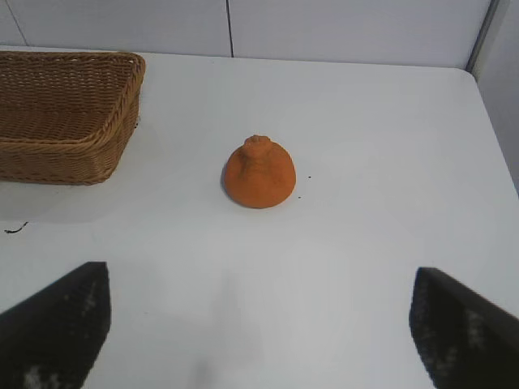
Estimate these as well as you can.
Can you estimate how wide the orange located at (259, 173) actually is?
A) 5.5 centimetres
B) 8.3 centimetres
B
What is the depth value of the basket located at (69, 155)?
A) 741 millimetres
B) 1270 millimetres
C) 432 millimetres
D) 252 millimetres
C
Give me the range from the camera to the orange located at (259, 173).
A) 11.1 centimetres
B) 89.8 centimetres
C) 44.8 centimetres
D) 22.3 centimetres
C
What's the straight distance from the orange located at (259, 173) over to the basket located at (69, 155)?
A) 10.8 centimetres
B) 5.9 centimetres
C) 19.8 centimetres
C
